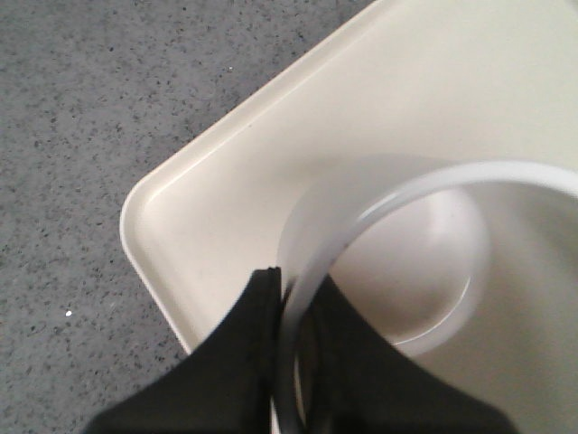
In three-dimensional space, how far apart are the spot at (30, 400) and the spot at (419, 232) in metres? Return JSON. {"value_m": 0.258}
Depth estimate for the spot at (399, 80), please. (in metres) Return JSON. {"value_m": 0.266}
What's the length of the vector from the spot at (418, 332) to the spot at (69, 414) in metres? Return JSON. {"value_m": 0.218}
